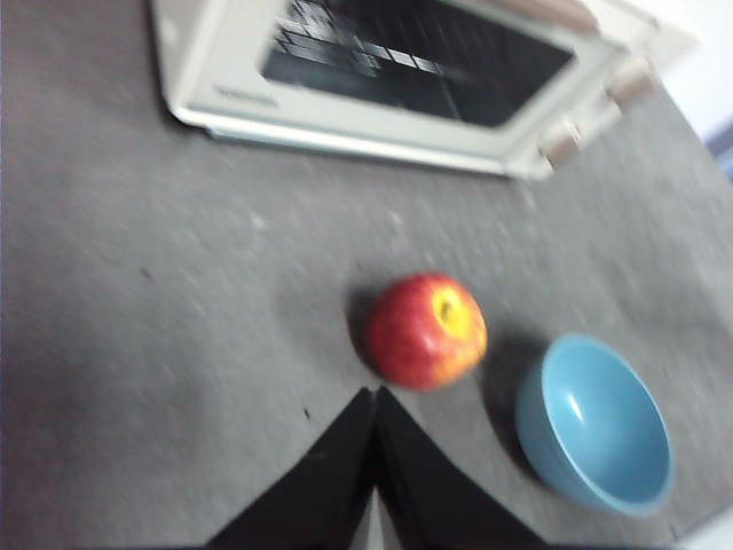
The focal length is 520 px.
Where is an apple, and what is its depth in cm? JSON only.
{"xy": [426, 330], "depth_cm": 31.1}
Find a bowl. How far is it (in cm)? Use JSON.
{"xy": [596, 425], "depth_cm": 41.5}
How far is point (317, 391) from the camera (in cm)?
32.4
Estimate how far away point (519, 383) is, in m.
0.418
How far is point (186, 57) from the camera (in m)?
0.306
